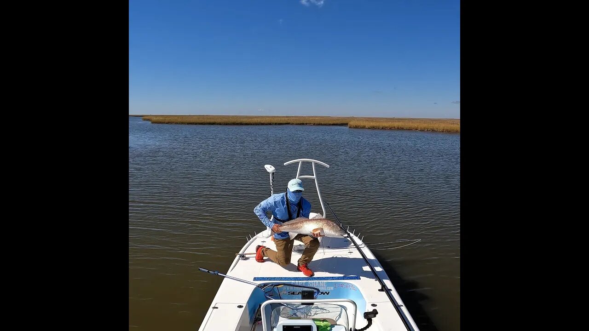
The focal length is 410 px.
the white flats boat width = 2.1 m
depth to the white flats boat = 4.3 m
